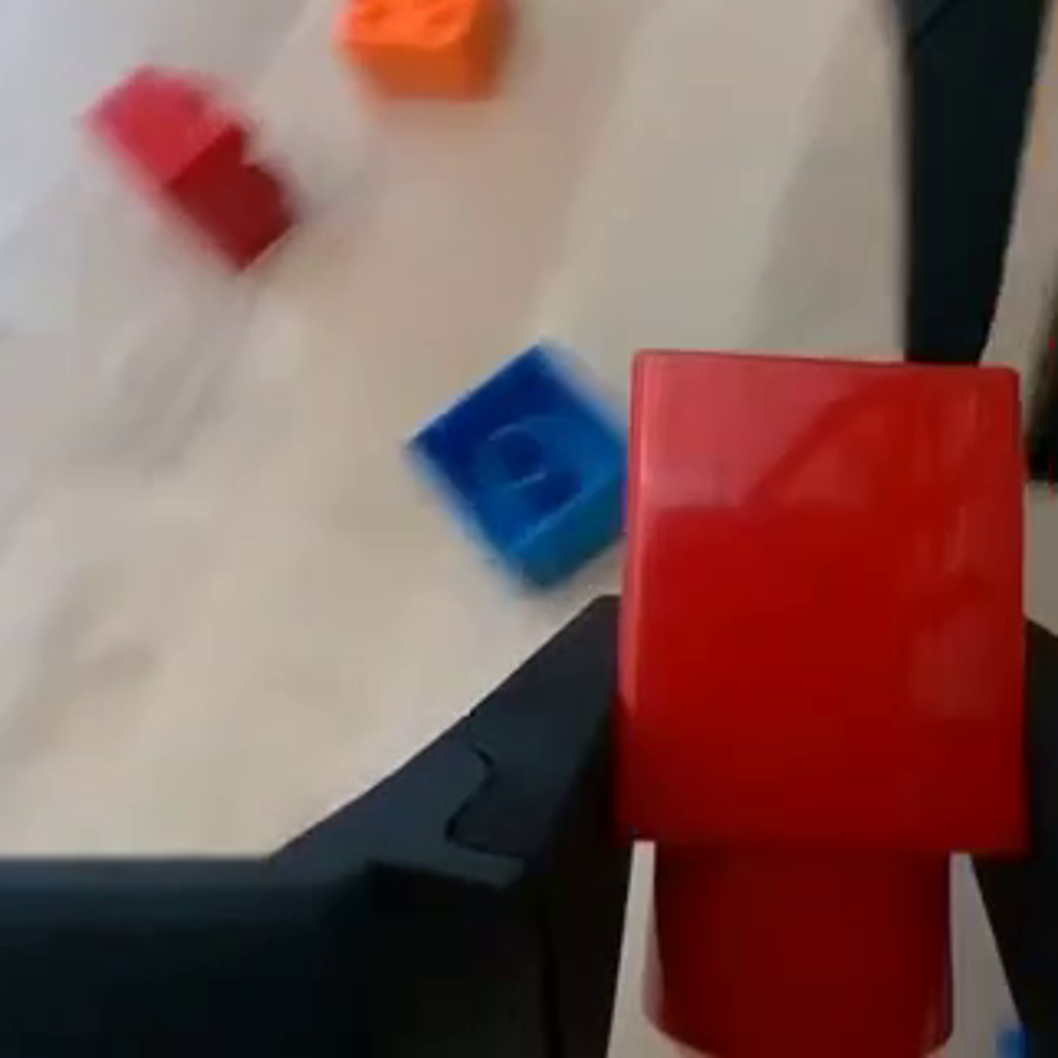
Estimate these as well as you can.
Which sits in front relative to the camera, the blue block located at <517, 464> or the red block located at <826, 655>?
The nearer one is the red block.

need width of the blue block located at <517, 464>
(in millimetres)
Around 31 mm, I'd say.

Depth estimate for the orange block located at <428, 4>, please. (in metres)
Roughly 0.242 m from the viewpoint.

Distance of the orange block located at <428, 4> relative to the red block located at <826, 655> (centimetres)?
Estimated: 21.3 cm.

